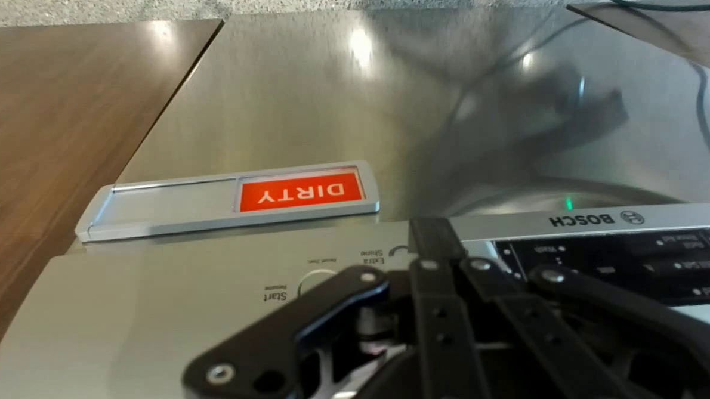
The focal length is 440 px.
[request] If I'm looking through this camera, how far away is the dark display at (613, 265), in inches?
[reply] 8.6 inches
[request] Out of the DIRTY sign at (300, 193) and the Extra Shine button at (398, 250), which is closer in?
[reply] the Extra Shine button
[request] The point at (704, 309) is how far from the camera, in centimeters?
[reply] 19.9 centimeters
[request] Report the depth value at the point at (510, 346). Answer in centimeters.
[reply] 9.5 centimeters
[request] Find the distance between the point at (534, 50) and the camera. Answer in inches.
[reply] 23.1 inches
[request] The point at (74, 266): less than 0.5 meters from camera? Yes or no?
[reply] yes
